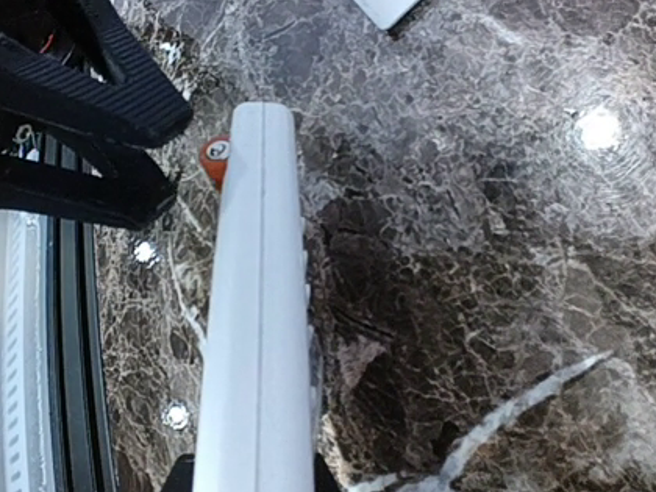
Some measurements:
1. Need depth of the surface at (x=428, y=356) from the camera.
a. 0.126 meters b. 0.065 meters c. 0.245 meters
a.
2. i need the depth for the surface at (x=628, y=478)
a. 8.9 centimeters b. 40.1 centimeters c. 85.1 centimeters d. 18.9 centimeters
a.
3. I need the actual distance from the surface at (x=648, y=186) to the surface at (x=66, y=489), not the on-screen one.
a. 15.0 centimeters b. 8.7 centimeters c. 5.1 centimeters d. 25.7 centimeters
d.
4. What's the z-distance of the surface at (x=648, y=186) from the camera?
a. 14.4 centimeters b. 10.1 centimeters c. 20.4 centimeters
b.
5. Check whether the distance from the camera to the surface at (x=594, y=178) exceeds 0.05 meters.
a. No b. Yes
b.
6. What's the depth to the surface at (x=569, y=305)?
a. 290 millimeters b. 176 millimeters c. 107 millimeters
c.
